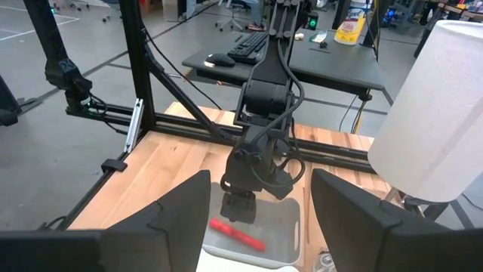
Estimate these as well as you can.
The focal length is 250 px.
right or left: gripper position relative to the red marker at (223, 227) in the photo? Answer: Right.
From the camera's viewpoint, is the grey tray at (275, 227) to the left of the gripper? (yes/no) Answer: No.
